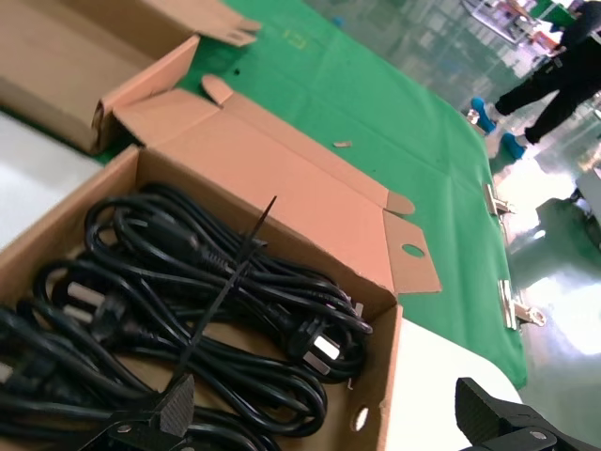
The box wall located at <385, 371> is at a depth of 26.5 cm.
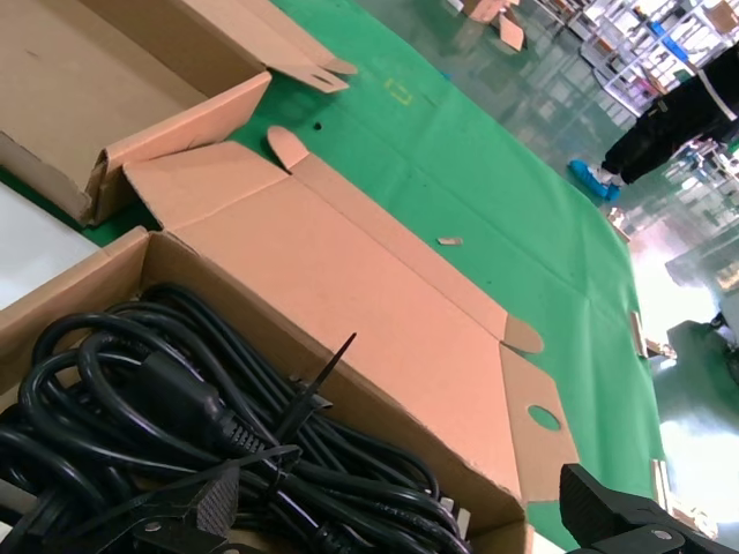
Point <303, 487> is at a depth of 18.1 cm.
